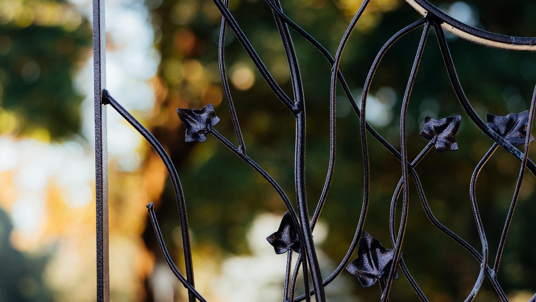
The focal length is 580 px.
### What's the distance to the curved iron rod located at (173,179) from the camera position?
About 78.2 cm from the camera.

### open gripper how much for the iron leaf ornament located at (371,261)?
roughly 6.4 cm

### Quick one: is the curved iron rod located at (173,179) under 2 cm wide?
Yep

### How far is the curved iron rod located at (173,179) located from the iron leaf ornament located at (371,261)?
About 28.6 cm apart.

